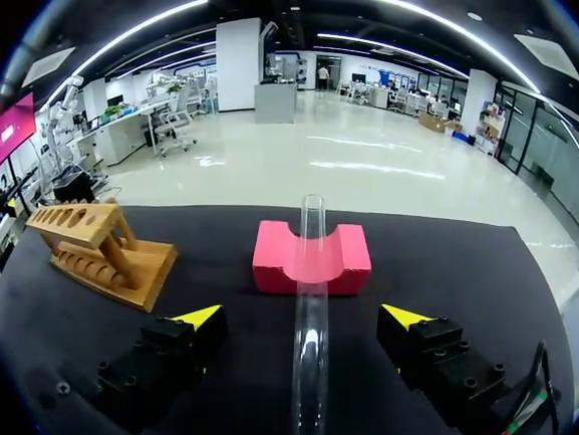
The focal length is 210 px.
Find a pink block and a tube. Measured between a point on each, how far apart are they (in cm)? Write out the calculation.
Pink block: at (342, 265), depth ≈ 14.0 cm
Tube: at (308, 372), depth ≈ 10.5 cm
Offset across the image ≈ 6.3 cm
Depth offset = 14.0 - 10.5 = 3.5 cm
Straight-line distance = √(offset across the image² + depth offset²) = √(6.3² + 3.5²) = 7.2 cm
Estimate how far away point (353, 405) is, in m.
0.10
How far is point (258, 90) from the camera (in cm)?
284.2
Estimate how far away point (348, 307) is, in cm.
15.4
